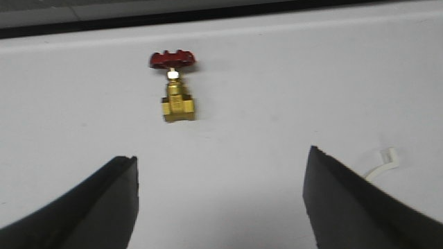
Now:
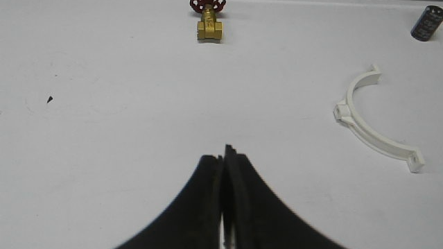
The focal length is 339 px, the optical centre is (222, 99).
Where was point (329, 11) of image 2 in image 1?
[339, 39]
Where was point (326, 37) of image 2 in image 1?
[331, 91]
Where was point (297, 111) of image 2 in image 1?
[289, 227]
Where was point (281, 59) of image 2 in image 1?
[271, 140]
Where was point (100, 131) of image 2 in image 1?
out of view
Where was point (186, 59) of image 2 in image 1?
[152, 155]
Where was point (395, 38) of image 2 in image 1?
[424, 80]
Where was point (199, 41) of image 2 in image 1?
[167, 119]
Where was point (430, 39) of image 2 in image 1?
out of view
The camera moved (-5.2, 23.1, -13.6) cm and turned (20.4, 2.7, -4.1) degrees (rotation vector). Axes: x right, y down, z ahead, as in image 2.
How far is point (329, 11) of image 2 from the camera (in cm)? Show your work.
In image 1: (339, 39)
Lens distortion: small
With the camera's turn undone = (339, 39) rotated by (-20.4, -2.7, 4.1) degrees = (321, 169)
Parallax in y = 169 - 11 = 158 px
Pixels from centre = 169 - 99 = 70 px
Depth = (focal length * move down - pixels from centre * move ahead) / parallax = (339 * 23.1 - 70 * (-13.6)) / 158 = (7830.9 - (-952)) / 158 = 8782.9 / 158 = 55.6 cm
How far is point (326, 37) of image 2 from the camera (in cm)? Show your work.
In image 1: (331, 91)
Lens distortion: small
With the camera's turn undone = (331, 91) rotated by (-20.4, -2.7, 4.1) degrees = (315, 223)
Parallax in y = 223 - 37 = 186 px
Pixels from centre = 223 - 99 = 124 px
Depth = (focal length * move down - pixels from centre * move ahead) / parallax = (339 * 23.1 - 124 * (-13.6)) / 186 = (7830.9 - (-1686.4)) / 186 = 9517.3 / 186 = 51.2 cm
